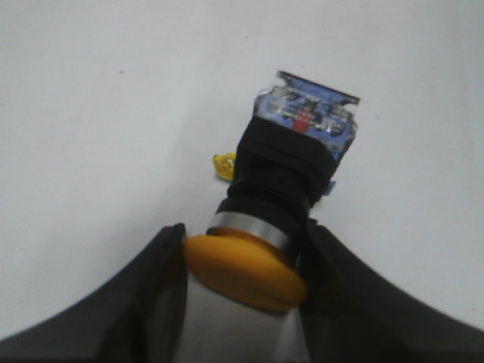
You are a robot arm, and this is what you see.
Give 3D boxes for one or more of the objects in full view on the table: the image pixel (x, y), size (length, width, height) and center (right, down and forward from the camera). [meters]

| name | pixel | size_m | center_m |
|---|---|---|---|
| yellow plastic object | [245, 268] | [0.036, 0.014, 0.033] | [0.001, 0.028, 0.116] |

